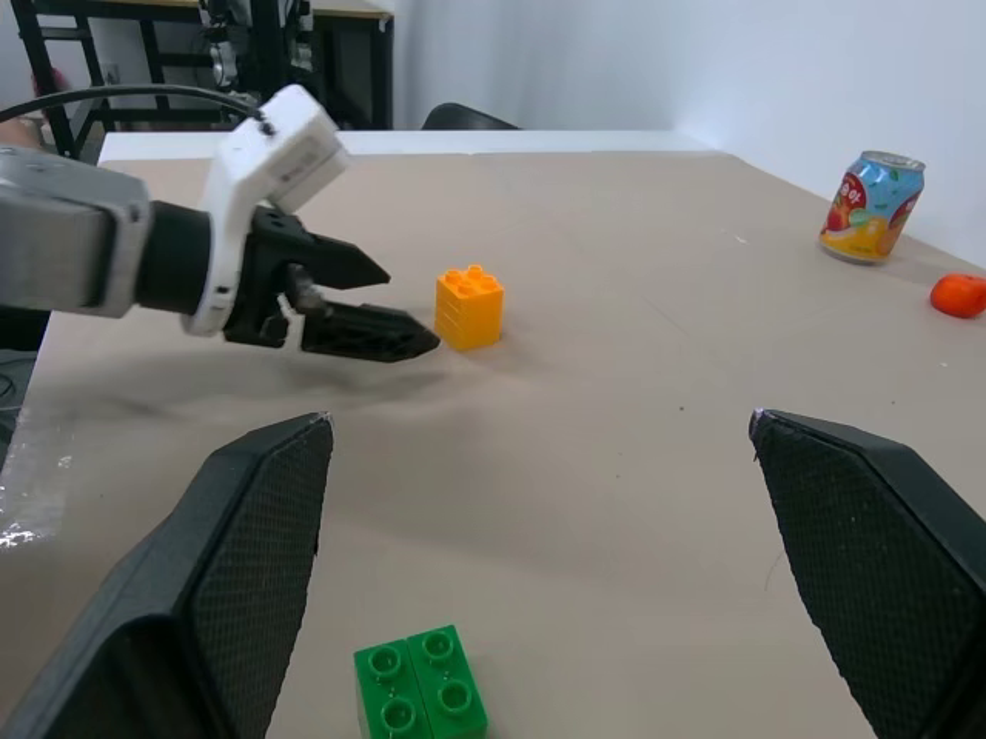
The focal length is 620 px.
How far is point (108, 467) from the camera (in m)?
0.265
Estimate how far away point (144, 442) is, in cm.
27.7
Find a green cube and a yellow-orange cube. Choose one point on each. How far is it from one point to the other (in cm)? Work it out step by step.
Green cube: pixel (450, 696), depth ≈ 16.6 cm
Yellow-orange cube: pixel (467, 293), depth ≈ 34.5 cm
Gap in the image plane ≈ 13.1 cm
Depth gap = 34.5 - 16.6 = 17.9 cm
Distance = √(gap in the image plane² + depth gap²) = √(13.1² + 17.9²) = 22.2 cm
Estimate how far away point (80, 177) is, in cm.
24.7
